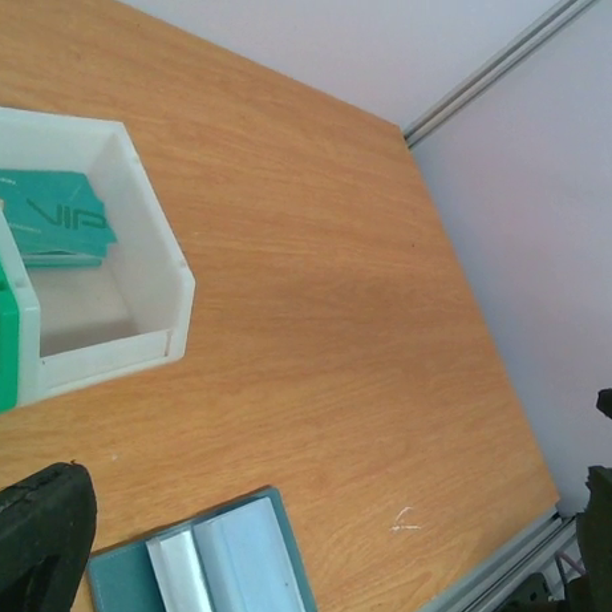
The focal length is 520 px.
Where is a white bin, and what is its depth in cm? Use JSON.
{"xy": [104, 323], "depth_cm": 39.4}
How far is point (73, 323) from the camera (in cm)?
37.8
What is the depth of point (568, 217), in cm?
81.3
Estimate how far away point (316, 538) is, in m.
0.446
